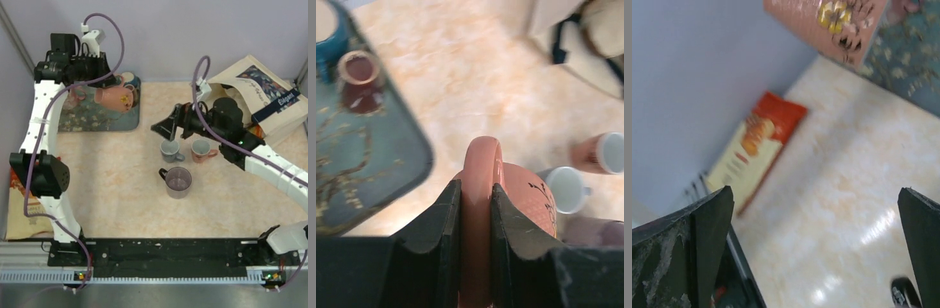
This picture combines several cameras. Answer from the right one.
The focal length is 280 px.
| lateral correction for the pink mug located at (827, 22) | 0.008 meters right |
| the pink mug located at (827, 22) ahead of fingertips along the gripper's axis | 0.154 meters |
